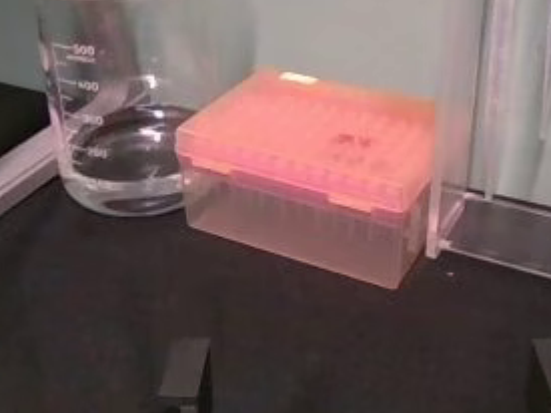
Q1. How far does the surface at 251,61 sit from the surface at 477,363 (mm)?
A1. Approximately 219 mm.

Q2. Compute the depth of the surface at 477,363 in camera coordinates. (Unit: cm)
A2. Approximately 31 cm.

